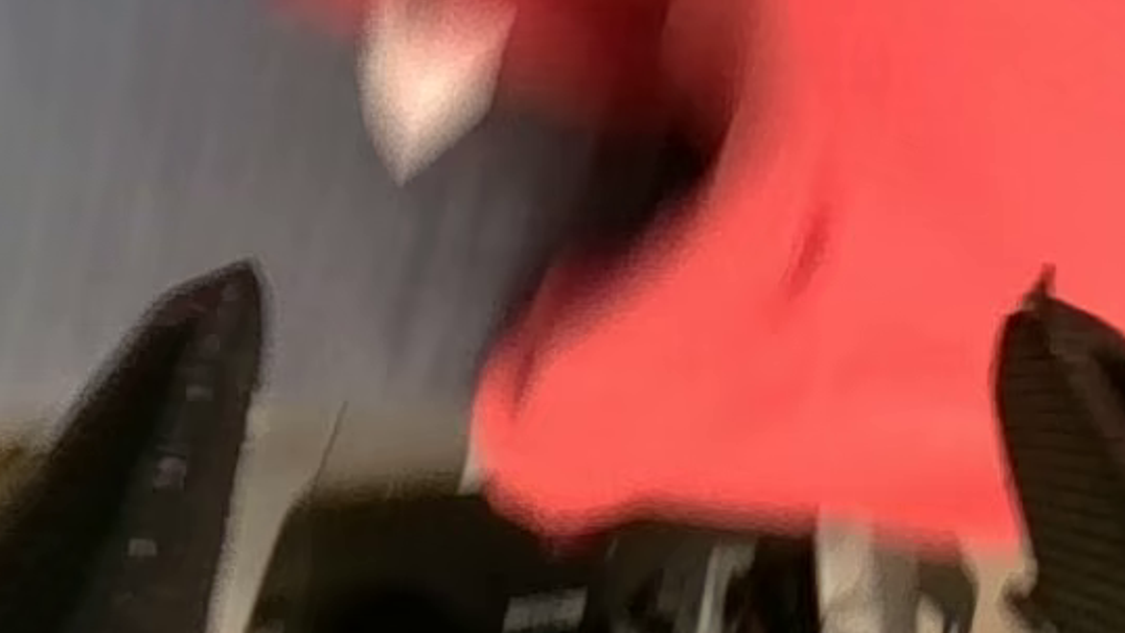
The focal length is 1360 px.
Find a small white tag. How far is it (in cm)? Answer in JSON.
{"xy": [431, 34], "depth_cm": 17.4}
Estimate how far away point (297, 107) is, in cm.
17.5
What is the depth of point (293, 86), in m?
0.172
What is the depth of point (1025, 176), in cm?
23.1
